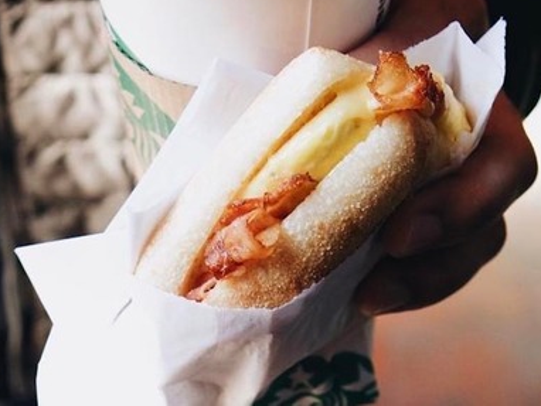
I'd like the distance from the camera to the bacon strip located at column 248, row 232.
35.9 centimetres.
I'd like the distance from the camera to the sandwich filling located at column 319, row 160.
36.7 centimetres.
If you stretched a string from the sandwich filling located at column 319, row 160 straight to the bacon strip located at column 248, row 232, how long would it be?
2.5 centimetres.
